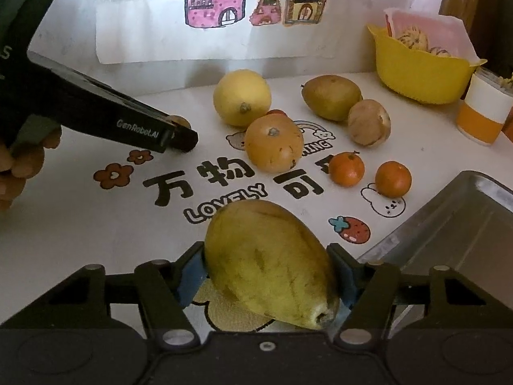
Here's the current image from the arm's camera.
After rotating the photo 90 degrees clockwise, is the orange fruit at column 346, row 165 higher or lower than the large yellow-green oval fruit at column 265, row 260?

lower

Of the large yellow-green oval fruit at column 265, row 260 and the orange fruit at column 346, row 165, is the orange fruit at column 346, row 165 the one that isn't nearer the camera?

yes

If the yellow bowl at column 422, row 76 were shoved to the right across the picture, would it head toward the middle or the edge?

the edge

If you set aside whichever of the large yellow-green oval fruit at column 265, row 260 and the orange fruit at column 346, row 165 is farther from the camera, is the large yellow-green oval fruit at column 265, row 260 what remains?

yes

